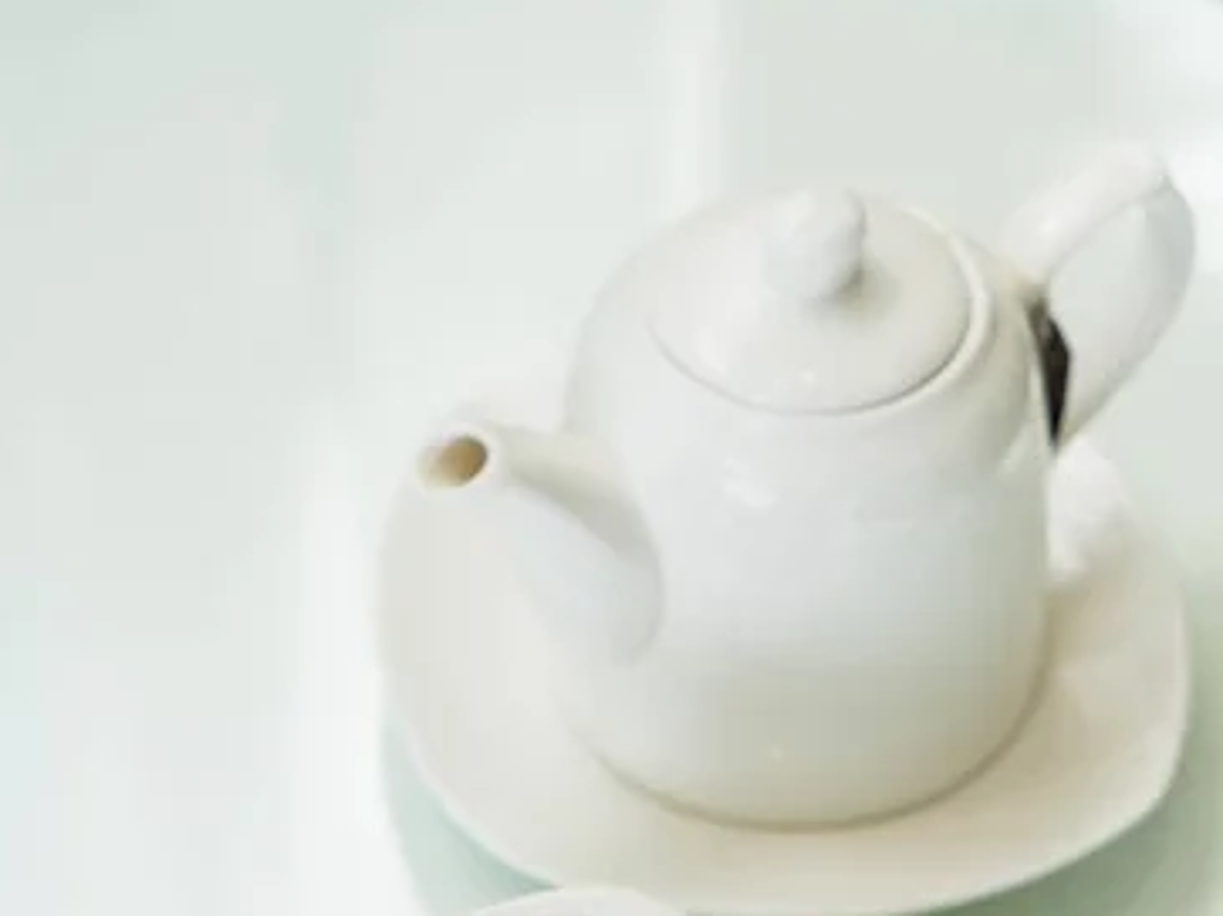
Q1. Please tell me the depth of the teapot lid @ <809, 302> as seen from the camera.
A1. 73.2 centimetres

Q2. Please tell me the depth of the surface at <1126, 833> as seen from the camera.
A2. 81.4 centimetres

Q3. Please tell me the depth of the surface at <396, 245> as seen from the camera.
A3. 96.1 centimetres

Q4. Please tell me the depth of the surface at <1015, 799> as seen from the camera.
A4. 80.1 centimetres

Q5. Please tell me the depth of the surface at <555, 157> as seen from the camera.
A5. 99.0 centimetres

